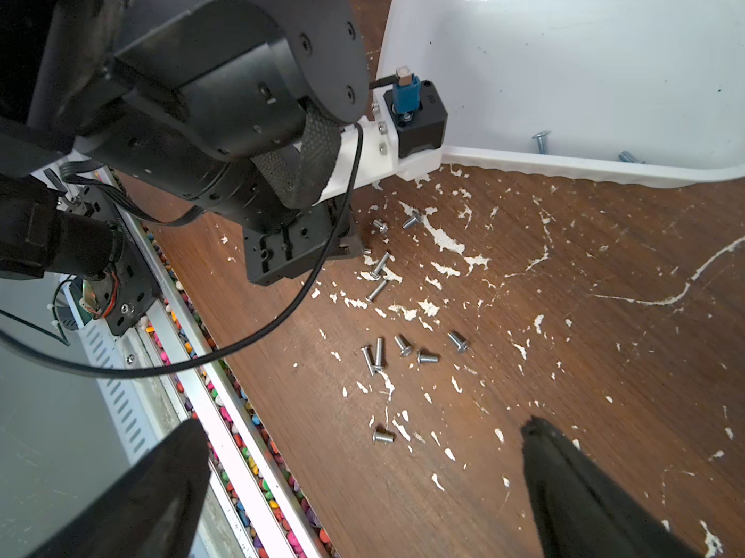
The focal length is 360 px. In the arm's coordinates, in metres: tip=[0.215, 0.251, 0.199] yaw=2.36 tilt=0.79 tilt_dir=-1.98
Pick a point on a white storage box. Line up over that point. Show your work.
White storage box: pixel (651, 42)
Going straight down, the gripper lands at: (450, 377)
Error right in the picture ~ 0.159 m
Error up in the picture ~ 0.227 m
Picture right, in the arm's axes = (cos(yaw), sin(yaw)) = (cos(2.36), sin(2.36)) = (-0.710, 0.704)
Picture up, in the arm's axes = (-sin(yaw), cos(yaw)) = (-0.704, -0.710)
Move = error right * picture right + error up * picture up = 0.159 * (-0.710, 0.704) + 0.227 * (-0.704, -0.710) = (-0.273, -0.049) m
Target = tip + move = (0.215, 0.251) + (-0.273, -0.049) = (-0.058, 0.202) m
Length of the move = sqrt((-0.273)**2 + (-0.049)**2) = 0.277 m
Lined up before moving (within 0.02 m)? 0.277 >= 0.02, so no
